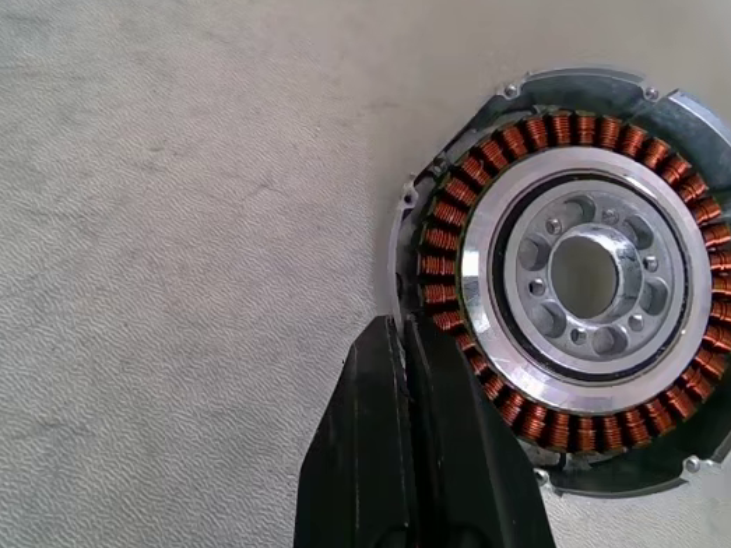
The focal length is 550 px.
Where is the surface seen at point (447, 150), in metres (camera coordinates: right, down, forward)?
(0.018, -0.027, 0.119)

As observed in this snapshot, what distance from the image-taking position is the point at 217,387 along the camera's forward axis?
4.39 inches

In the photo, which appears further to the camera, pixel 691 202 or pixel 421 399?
pixel 691 202

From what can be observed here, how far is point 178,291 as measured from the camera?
114 millimetres

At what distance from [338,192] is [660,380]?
79 millimetres

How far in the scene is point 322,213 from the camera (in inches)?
5.15

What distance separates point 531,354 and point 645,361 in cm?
2.3

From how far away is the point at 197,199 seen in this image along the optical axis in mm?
121

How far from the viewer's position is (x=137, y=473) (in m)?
0.10

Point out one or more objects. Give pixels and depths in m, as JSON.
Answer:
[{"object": "housing", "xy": [589, 277], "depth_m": 0.124}]

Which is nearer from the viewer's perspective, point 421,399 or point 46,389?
point 421,399

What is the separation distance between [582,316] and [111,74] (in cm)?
11.7

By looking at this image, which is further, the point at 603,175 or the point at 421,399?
the point at 603,175

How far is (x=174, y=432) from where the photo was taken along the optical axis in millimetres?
107

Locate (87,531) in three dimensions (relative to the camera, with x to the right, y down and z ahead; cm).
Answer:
(-5.0, 4.6, 9.8)

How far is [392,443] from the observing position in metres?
0.07

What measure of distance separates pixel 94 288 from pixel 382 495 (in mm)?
75

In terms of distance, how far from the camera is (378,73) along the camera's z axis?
0.15m
